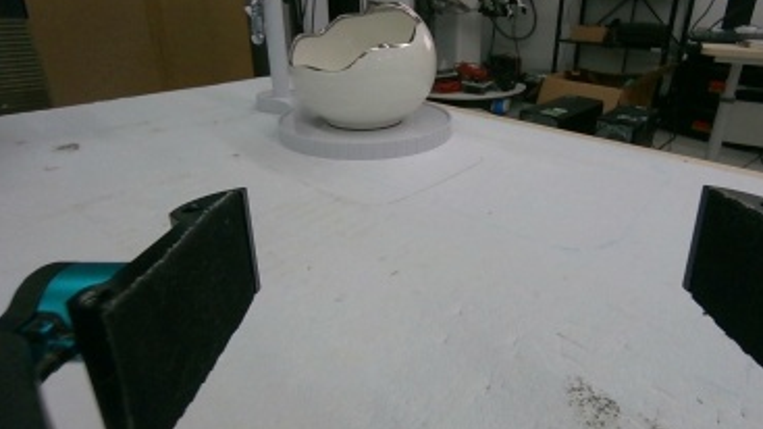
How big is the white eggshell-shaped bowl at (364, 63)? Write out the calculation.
True span ≈ 12.8 cm
Edge pixels: (295, 95), (433, 47)
Apparent span = sqrt((433 - 295)^2 + (95 - 47)^2) = 146 px
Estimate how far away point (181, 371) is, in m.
0.066
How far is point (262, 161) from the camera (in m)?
0.371
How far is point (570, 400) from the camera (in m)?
0.160
